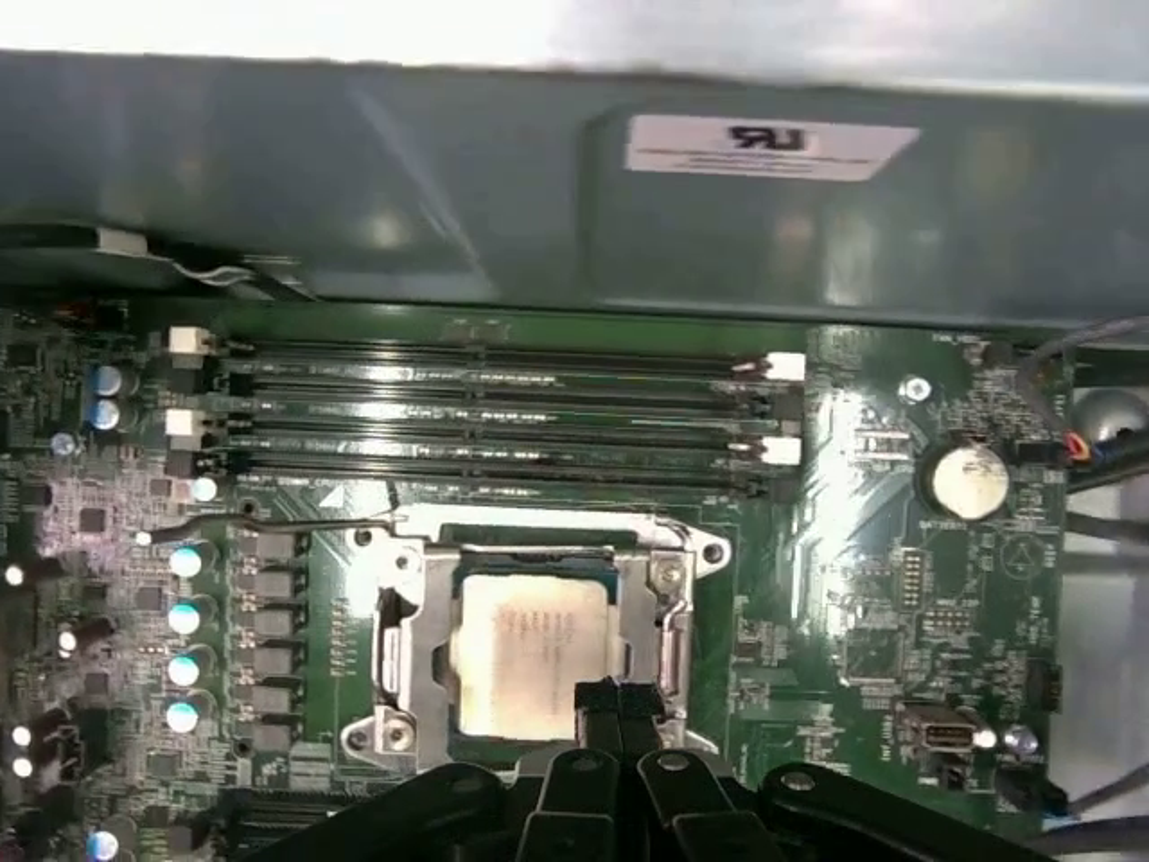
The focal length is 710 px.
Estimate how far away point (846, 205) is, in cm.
10.0
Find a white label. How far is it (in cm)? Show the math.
Location: (668, 144)
Edge pixels: (628, 140), (894, 155)
Size in pixels = sqrt((894 - 628)^2 + (155 - 140)^2) = 266 px
Physical size: about 3.1 cm
Distance = focal length * physical size / size in pixels = 710 * 3.1 / 266 = 8.3 cm
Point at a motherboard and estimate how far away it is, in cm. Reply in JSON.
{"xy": [325, 548], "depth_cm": 19.4}
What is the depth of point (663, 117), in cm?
7.5
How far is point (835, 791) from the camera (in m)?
0.106
